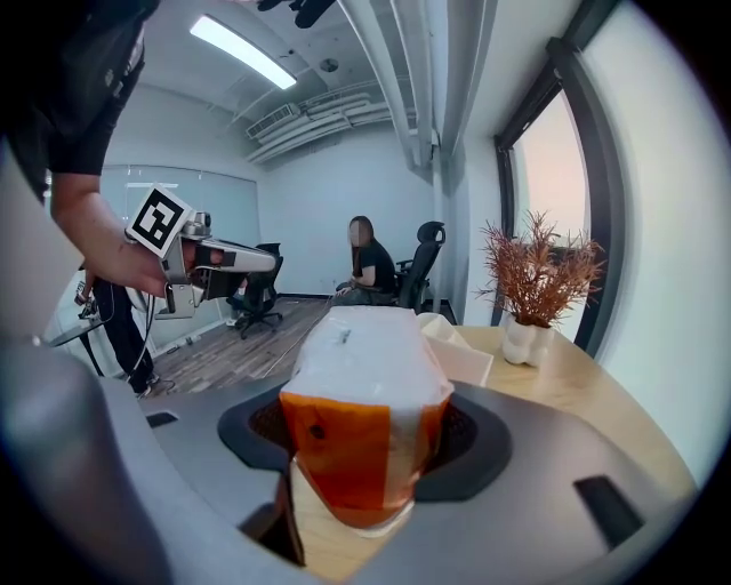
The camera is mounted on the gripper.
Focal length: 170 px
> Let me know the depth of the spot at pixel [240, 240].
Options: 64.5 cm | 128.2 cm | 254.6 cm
254.6 cm
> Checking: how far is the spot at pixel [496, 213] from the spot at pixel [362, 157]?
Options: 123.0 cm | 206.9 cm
206.9 cm
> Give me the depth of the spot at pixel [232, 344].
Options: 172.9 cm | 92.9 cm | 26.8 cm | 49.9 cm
172.9 cm
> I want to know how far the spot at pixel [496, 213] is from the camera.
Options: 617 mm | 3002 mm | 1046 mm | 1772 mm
1046 mm
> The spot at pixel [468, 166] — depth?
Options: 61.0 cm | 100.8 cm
100.8 cm
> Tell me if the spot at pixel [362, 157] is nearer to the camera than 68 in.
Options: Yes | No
No
